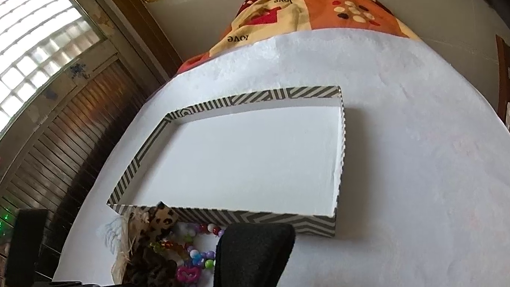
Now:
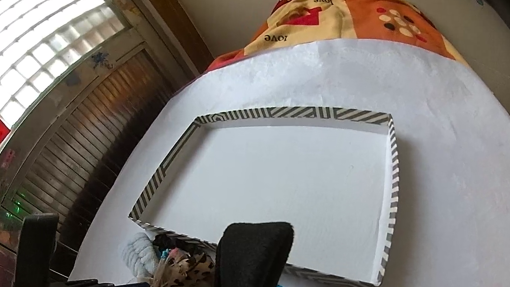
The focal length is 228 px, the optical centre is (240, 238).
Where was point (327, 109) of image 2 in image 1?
[281, 90]
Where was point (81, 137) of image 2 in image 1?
[62, 144]
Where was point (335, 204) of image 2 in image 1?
[291, 166]
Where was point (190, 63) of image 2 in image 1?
[161, 69]
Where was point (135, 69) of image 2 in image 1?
[110, 79]
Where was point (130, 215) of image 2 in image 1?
[108, 202]
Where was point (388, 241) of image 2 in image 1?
[339, 181]
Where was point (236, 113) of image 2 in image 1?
[202, 105]
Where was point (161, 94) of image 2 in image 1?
[135, 101]
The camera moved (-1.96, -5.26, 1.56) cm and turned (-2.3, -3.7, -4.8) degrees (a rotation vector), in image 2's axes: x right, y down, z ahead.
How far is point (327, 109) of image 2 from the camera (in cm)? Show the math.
Same point in image 1: (281, 90)
Lens distortion: too large to triangulate
Depth ≈ 25.9 cm
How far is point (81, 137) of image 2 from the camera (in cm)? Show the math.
Same point in image 1: (62, 144)
Lens distortion: too large to triangulate
Depth ≈ 44.3 cm
